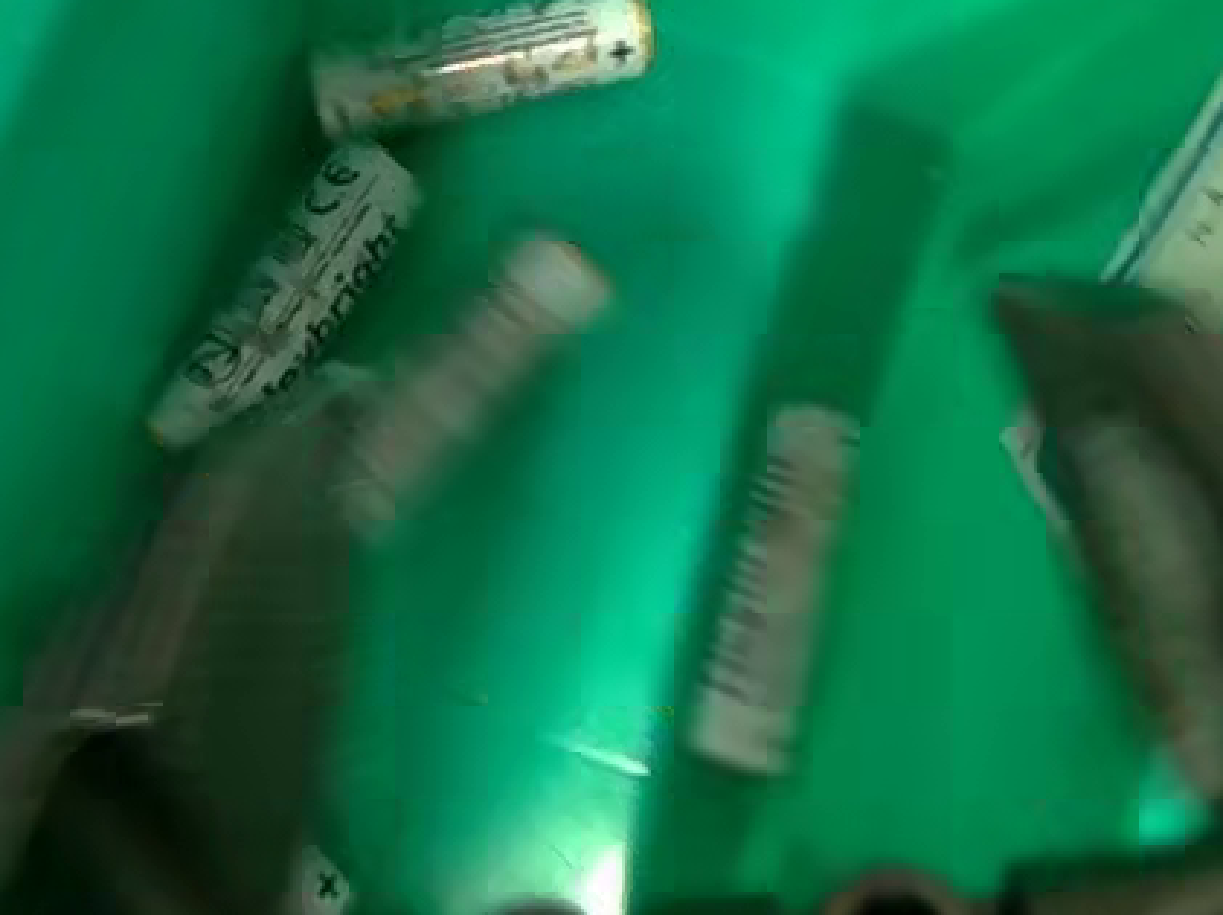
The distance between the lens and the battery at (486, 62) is 17.4 cm.
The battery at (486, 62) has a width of 1.4 cm.
